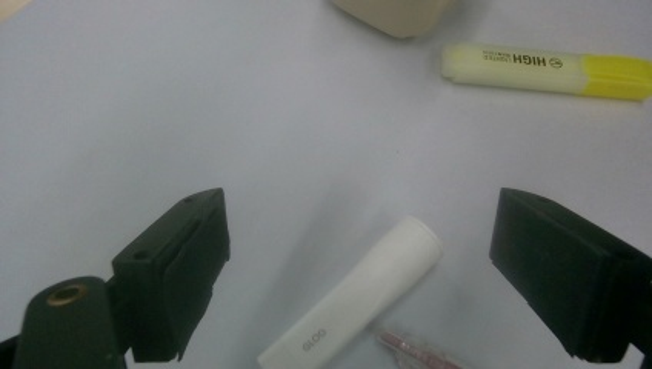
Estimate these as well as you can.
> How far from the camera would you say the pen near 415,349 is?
14.9 centimetres
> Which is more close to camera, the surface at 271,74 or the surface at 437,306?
The surface at 437,306
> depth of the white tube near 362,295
15.4 centimetres
